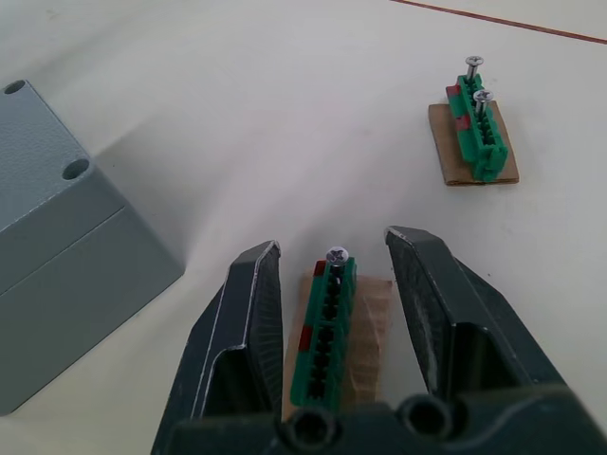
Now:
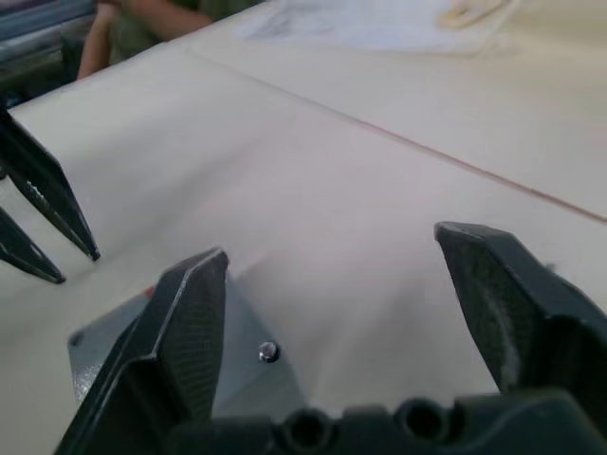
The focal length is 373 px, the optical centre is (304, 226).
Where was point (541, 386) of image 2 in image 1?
on the gripper
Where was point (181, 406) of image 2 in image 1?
on the gripper
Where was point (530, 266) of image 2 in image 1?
on the gripper
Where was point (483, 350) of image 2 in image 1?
on the gripper
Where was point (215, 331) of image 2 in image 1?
on the gripper
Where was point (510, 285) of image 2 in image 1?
on the gripper
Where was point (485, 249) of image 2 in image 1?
on the gripper
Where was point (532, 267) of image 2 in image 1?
on the gripper
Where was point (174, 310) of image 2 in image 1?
on the gripper
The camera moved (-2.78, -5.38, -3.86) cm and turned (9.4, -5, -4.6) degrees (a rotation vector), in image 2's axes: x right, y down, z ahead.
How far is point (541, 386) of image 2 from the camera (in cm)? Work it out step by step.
Match in image 1: it moves with the camera, so can't triangulate
Depth ≈ 6.3 cm
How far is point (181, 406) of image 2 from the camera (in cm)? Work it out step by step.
Match in image 1: it moves with the camera, so can't triangulate
Depth ≈ 6.5 cm
